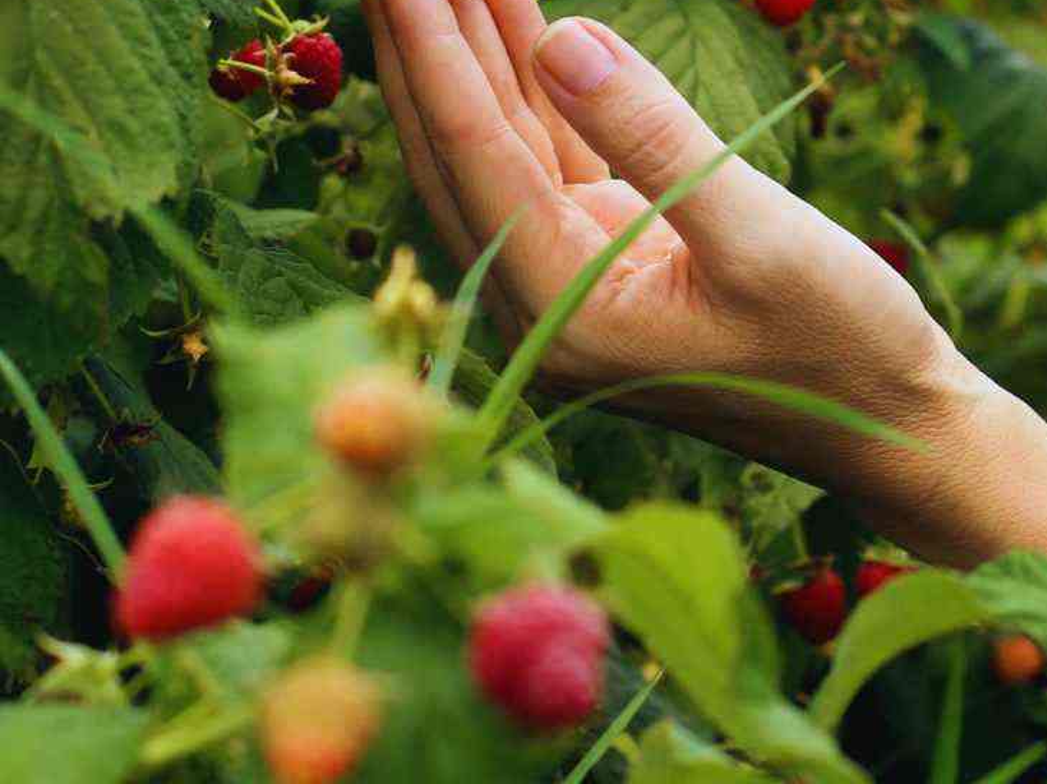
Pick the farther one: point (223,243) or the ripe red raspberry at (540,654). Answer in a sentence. I think point (223,243).
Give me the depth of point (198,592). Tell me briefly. About 0.402 meters.
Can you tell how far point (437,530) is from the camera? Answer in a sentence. I'd say 0.406 meters.
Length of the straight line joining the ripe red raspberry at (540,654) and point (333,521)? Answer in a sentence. It's about 0.035 meters.
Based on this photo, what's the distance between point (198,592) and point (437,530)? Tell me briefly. Close to 0.035 meters.
